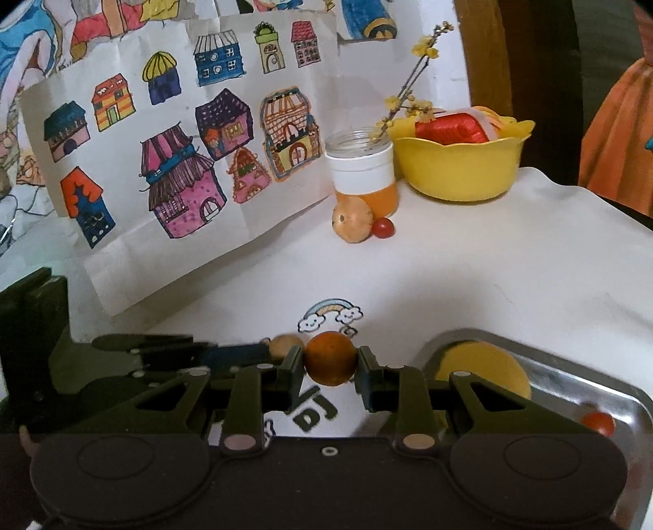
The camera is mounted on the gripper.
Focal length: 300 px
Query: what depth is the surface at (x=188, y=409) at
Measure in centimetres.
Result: Maybe 6.5 centimetres.
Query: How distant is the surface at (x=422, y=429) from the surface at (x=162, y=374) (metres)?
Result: roughly 0.156 metres
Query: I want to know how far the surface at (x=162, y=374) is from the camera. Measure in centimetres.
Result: 15.7 centimetres or so.
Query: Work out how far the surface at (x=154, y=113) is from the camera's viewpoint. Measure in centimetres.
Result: It's 22.1 centimetres away.
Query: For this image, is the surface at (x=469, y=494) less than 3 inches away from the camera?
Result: yes
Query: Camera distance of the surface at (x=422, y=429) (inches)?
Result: Close to 2.4 inches.
